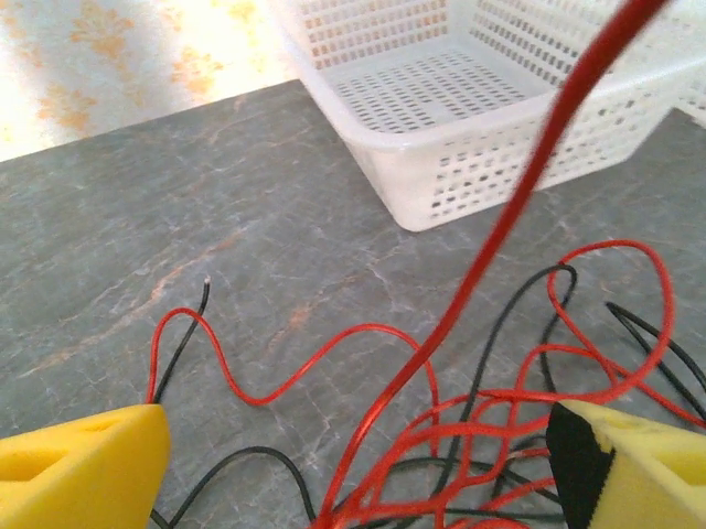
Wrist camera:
Q: Figure out whether the white basket at column 435, row 88 lies left or right of the hand. Reply in plain English.
A: Easy: right.
Q: How far should the fingers shift up or down, in the wrist frame, to be in line with the white basket at column 435, row 88? Reply in plain English.
A: Shift 0.042 m up to line up.
Q: Along the approach axis, how far is the white basket at column 435, row 88 ahead of the jaws? Reply in plain English.
A: The white basket at column 435, row 88 is 0.411 m ahead.
